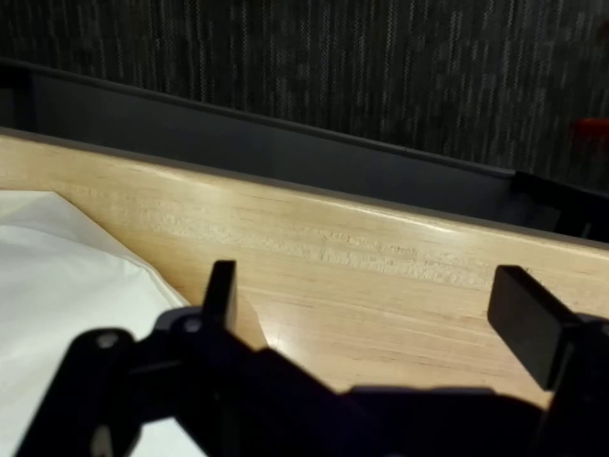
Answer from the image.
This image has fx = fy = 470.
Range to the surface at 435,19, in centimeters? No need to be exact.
about 116 centimeters
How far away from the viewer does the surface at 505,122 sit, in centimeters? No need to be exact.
about 125 centimeters
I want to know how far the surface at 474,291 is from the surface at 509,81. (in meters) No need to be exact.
about 0.99 meters
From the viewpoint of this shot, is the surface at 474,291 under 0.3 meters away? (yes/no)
no
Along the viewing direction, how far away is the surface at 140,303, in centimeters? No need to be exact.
about 34 centimeters
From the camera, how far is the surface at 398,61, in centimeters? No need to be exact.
about 119 centimeters
